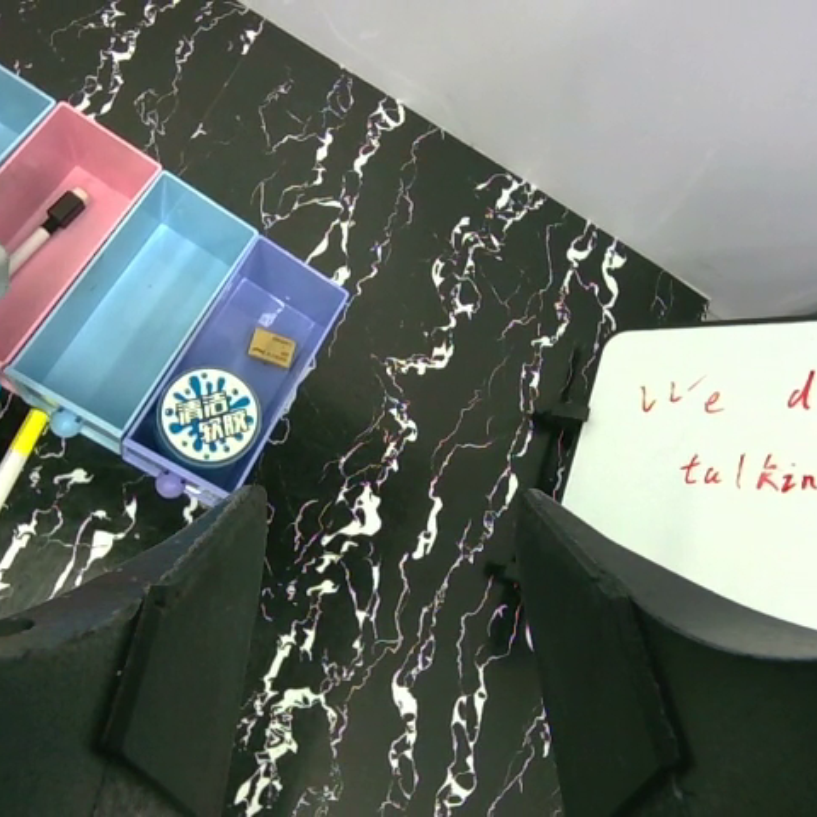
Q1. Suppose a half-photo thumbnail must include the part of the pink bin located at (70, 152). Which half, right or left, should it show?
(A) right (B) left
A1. (B)

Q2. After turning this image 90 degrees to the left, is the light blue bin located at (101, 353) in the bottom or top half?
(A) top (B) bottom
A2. (B)

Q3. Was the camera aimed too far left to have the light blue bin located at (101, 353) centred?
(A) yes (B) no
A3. (B)

